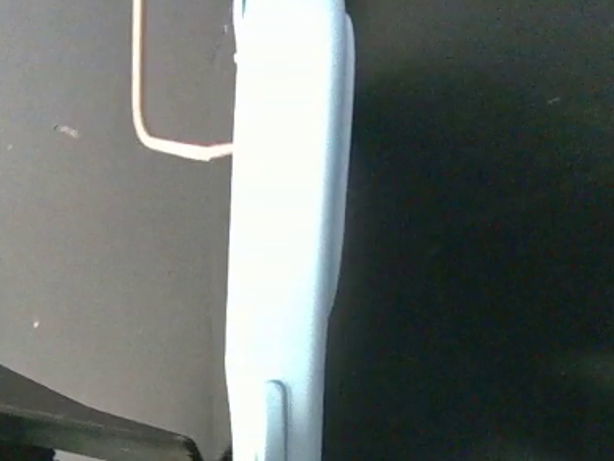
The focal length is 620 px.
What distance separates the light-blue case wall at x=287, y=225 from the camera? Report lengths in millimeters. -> About 70 mm
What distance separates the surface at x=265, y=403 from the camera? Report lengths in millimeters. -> About 72 mm
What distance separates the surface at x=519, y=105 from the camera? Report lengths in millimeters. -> About 106 mm
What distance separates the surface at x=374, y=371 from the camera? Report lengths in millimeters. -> About 134 mm
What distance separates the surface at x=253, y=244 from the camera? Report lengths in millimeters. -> About 71 mm
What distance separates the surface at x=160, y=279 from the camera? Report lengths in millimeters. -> About 217 mm
